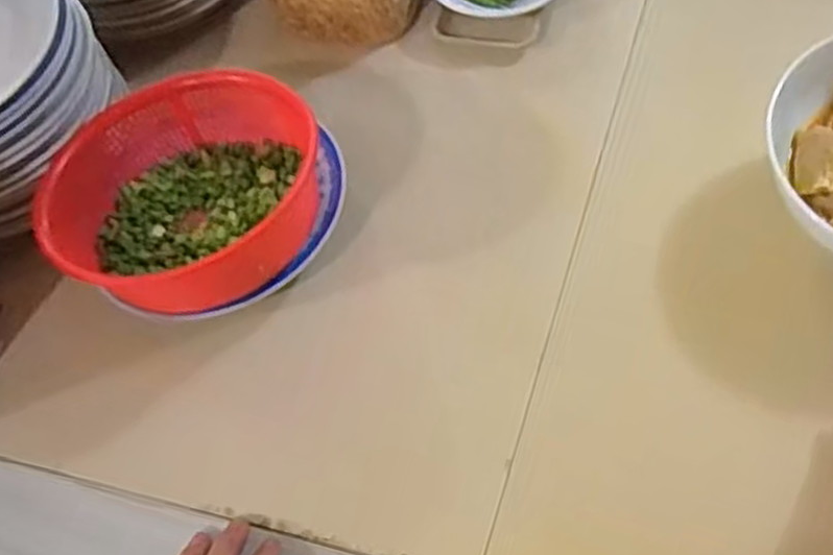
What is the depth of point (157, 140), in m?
0.547
